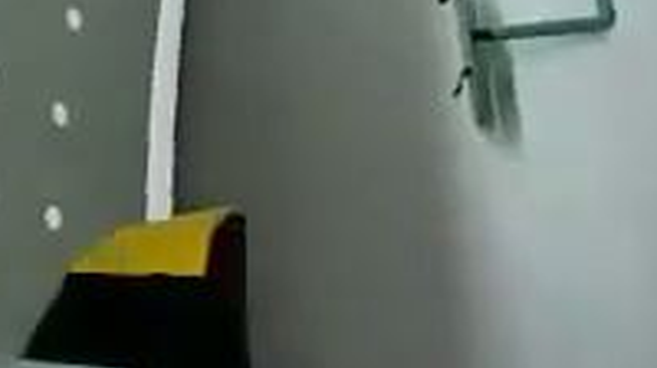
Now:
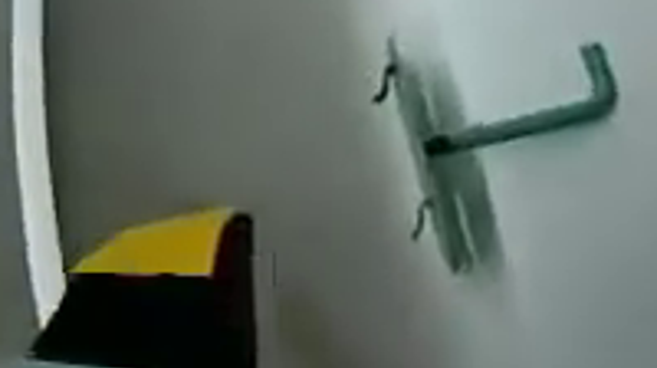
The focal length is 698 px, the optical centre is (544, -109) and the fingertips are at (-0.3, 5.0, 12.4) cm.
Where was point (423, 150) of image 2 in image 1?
[469, 36]
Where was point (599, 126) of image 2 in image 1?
[602, 37]
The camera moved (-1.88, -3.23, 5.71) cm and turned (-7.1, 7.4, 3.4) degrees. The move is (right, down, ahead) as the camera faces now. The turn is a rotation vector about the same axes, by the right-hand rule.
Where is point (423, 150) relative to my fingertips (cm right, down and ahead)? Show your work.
Same point in image 1: (469, 36)
Lens distortion: significant, but it mostly cancels in the depth
Corrected for the turn = (469, 36) rotated by (7.1, -7.4, -3.4) degrees = (385, -43)
Shift in y = -43 - 150 = -193 px
Pixels from centre = -43 - (-109) = 66 px
Depth = (focal length · move down - pixels from centre · move ahead) / shift = (698 · (-3.23) - 66 · 5.71) / (-193) = (-2254.54 - 376.86) / (-193) = -2631.4 / (-193) = 13.6 cm
Right of the camera ≈ -2.5 cm
Down from the camera ≈ 5.4 cm
From the fingertips = (right, down, depth) - fingertips = (-2.5, 5.4, 13.6) - (-0.3, 5.0, 12.4) = (-2.2, 0.4, 1.2) cm
Between the fingers? maybe
